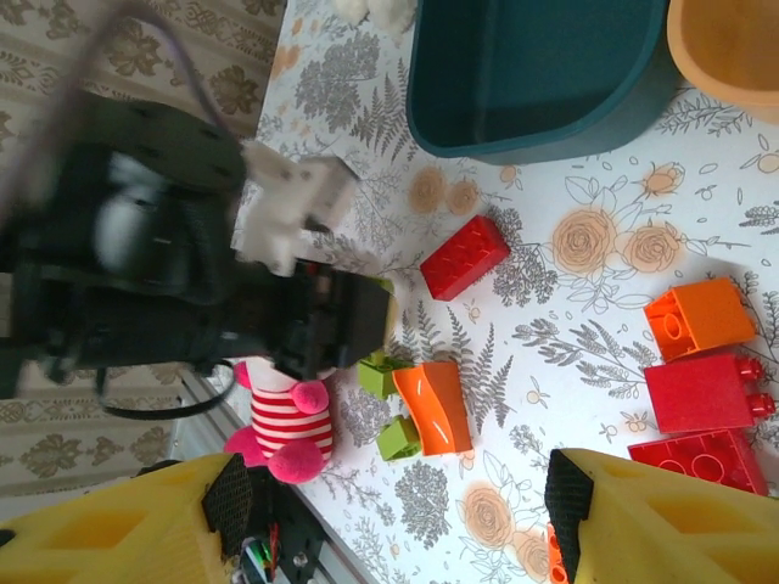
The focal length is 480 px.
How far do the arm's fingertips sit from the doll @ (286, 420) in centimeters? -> 34.9 cm
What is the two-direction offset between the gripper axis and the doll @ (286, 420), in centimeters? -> left by 9.3 cm, down by 20.9 cm
